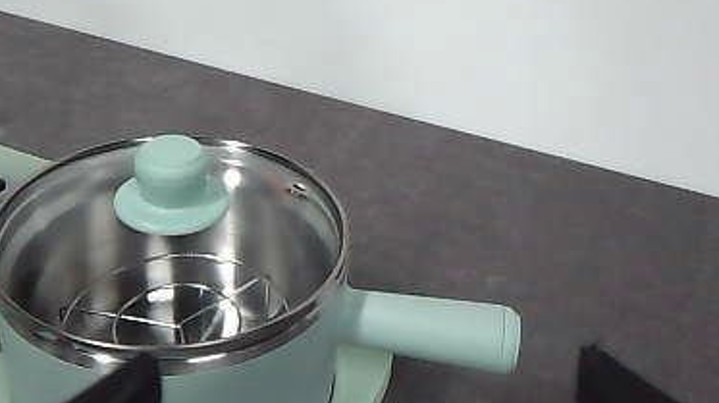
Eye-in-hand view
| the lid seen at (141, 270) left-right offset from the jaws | 11.4 centimeters to the left |
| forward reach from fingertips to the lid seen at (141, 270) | 28.3 centimeters |
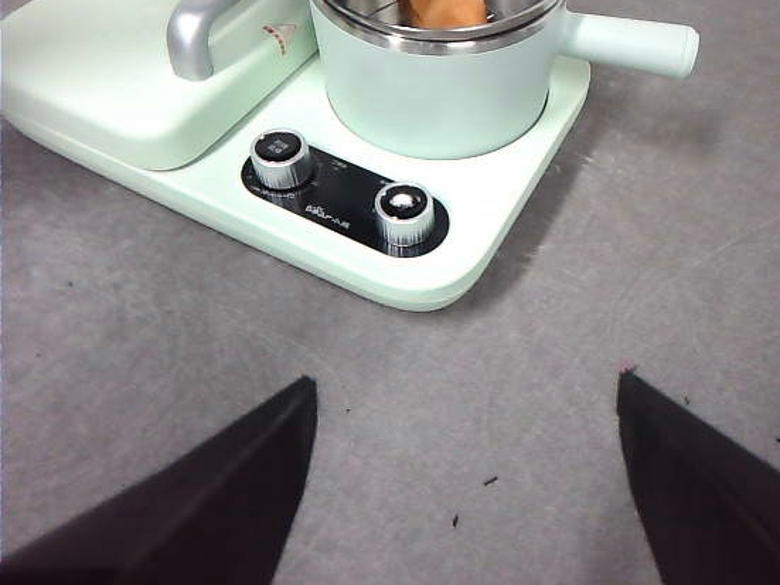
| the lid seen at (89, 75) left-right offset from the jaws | 22.7 centimeters to the left |
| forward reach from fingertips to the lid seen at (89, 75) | 29.6 centimeters |
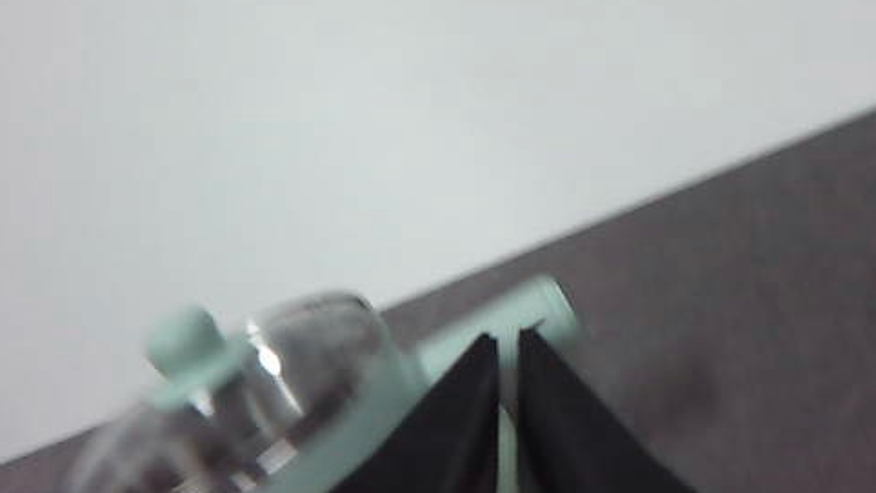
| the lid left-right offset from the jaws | 11.9 centimeters to the left |
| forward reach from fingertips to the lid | 20.4 centimeters |
